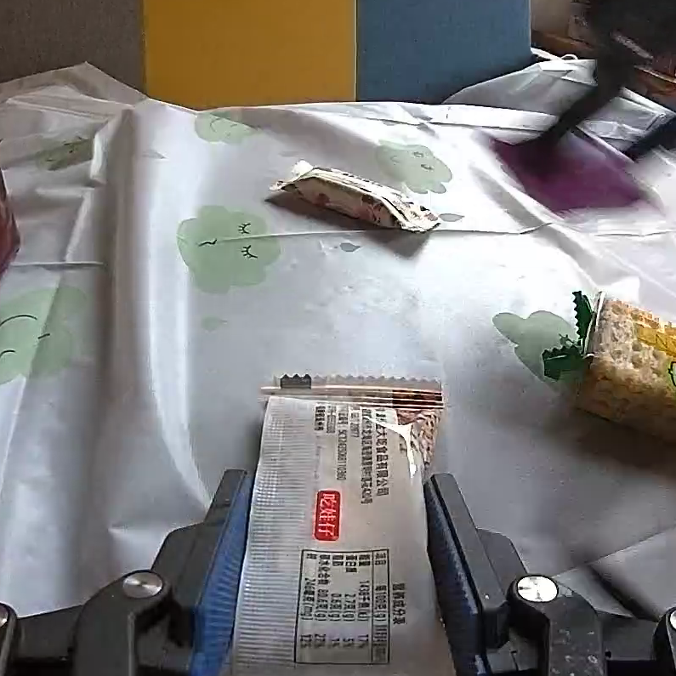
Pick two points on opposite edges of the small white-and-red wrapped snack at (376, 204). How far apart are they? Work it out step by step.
Physical size ≈ 7.6 cm
Edges: (288, 175), (438, 225)
Size in pixels = √((438 - 288)² + (225 - 175)²) = 158 px
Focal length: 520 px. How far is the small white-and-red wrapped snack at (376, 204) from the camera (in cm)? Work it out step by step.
Distance from the camera = focal length · physical size / size in pixels = 520 · 7.6 / 158 = 25.0 cm
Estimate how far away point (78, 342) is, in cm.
16.6
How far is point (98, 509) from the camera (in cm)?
11.6
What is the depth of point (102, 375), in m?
0.154
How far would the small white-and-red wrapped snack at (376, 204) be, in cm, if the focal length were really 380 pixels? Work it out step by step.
Distance from the camera = focal length · physical size / size in pixels = 380 · 7.6 / 158 = 18.3 cm
